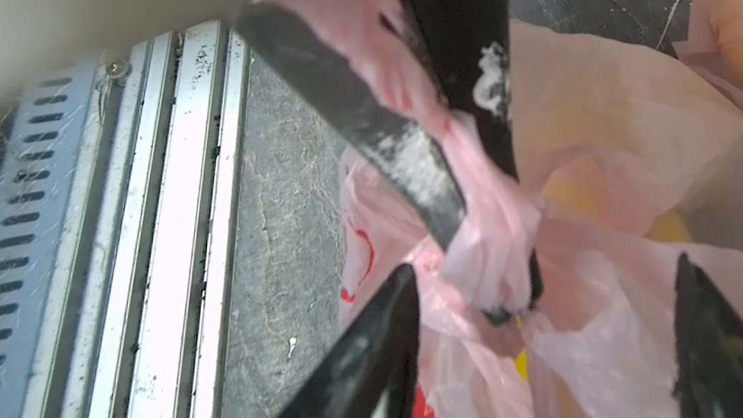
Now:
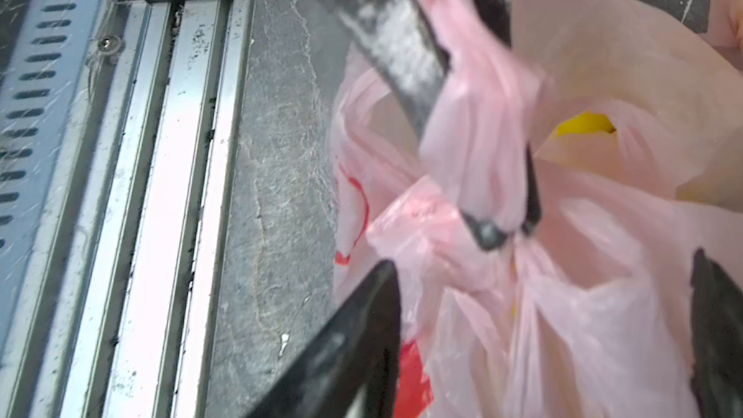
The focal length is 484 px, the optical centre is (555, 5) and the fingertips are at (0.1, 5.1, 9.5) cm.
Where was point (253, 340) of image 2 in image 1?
[263, 344]
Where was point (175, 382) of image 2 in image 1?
[192, 384]
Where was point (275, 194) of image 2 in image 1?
[279, 206]
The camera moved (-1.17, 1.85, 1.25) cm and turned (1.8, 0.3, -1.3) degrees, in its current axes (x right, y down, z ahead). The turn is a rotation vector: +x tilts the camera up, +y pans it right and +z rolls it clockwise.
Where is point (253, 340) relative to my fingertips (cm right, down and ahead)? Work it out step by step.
Match in image 1: (263, 344)
Lens distortion: small, but non-square pixels can throw off triangulation
Depth by eye ≈ 24.3 cm
Right of the camera ≈ -15.2 cm
Down from the camera ≈ 15.8 cm
Offset = (right, down, depth) - fingertips = (-15.2, 15.8, 24.3) - (0.1, 5.1, 9.5) = (-15.3, 10.7, 14.8) cm
If I closed now, would that point be between the fingertips? no
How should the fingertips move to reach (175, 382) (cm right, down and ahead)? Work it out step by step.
Match in image 1: (192, 384)
Lens distortion: small, but non-square pixels can throw off triangulation
Depth by eye ≈ 23.1 cm
Right of the camera ≈ -18.1 cm
Down from the camera ≈ 16.9 cm
Offset = (right, down, depth) - fingertips = (-18.1, 16.9, 23.1) - (0.1, 5.1, 9.5) = (-18.2, 11.8, 13.6) cm
If I closed now, would that point be between the fingertips? no
